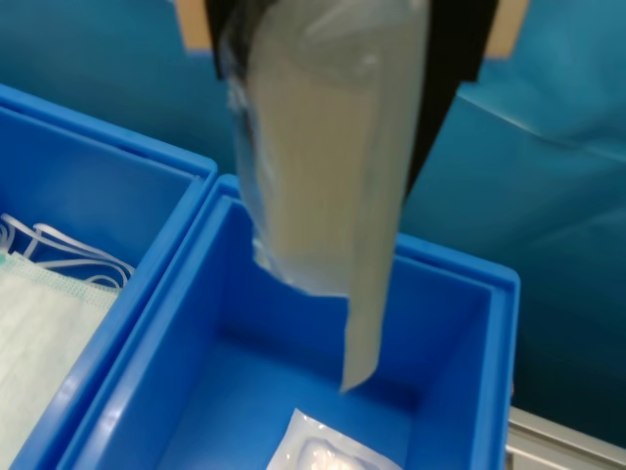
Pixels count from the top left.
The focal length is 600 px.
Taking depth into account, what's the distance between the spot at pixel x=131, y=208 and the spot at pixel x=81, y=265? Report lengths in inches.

Close to 2.9 in.

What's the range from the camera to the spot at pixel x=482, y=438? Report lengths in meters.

Looks like 0.240 m.

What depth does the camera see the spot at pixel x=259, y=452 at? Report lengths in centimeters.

Maybe 33.3 cm.

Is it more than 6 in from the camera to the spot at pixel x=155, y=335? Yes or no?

yes

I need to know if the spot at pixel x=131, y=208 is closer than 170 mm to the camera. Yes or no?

no

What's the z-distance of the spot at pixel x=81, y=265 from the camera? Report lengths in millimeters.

About 376 mm from the camera.

